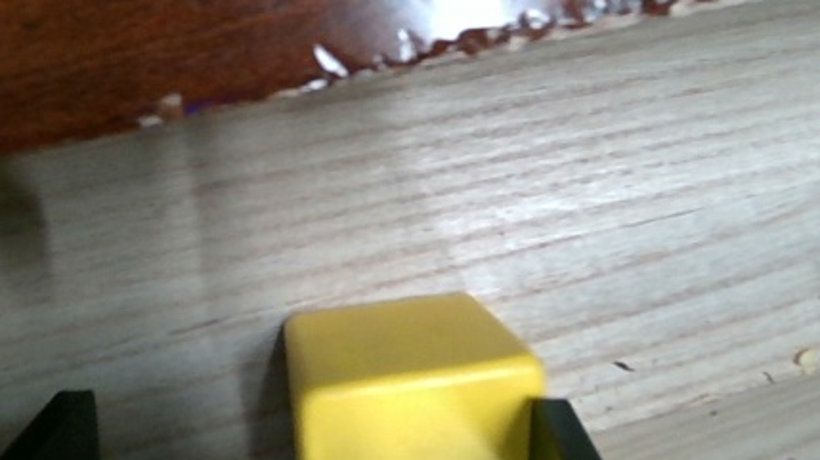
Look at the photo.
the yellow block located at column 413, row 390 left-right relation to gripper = right
